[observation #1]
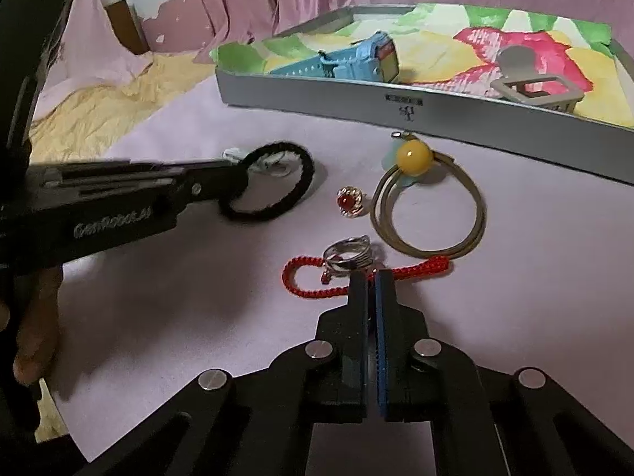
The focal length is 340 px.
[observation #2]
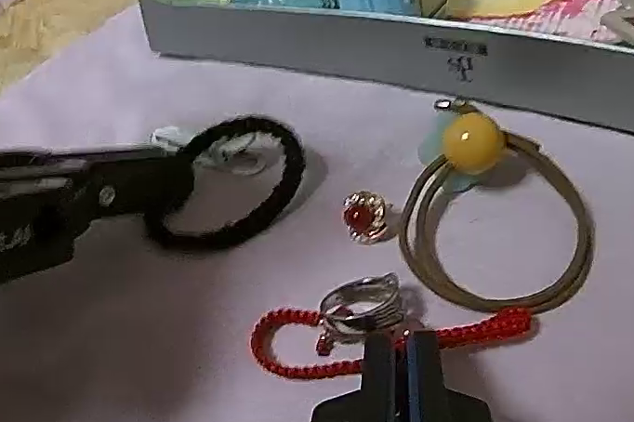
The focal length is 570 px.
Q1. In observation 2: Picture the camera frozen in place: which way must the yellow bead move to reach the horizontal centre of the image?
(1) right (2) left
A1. 2

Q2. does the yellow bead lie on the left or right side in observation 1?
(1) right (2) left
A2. 1

